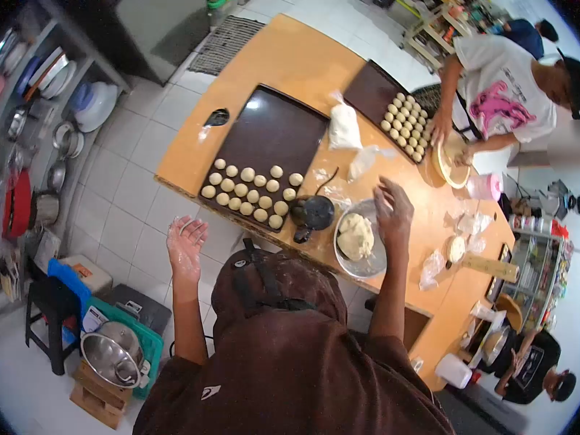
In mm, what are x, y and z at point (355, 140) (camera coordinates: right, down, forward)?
(194, -228, 615)

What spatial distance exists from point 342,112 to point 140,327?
129.0 centimetres

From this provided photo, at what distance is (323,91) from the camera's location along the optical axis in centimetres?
59.0

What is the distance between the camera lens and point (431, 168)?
720 millimetres

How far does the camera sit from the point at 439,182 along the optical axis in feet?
2.42

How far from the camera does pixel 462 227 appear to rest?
2.444 ft

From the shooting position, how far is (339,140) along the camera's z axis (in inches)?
24.10

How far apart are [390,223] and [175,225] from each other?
1.376 ft

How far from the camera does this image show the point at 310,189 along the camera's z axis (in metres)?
0.62

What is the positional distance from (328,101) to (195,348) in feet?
2.33

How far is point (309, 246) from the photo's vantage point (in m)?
0.63

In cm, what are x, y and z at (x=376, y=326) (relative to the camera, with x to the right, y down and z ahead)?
(17.0, 21.1, 37.3)

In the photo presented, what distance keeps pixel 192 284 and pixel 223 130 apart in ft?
1.31

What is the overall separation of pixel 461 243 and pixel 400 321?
2.136 ft

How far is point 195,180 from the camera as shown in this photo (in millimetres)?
548

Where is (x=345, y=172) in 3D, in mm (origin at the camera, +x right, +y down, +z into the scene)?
(165, -134, 647)

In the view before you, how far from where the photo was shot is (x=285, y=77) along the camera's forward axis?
0.57 meters
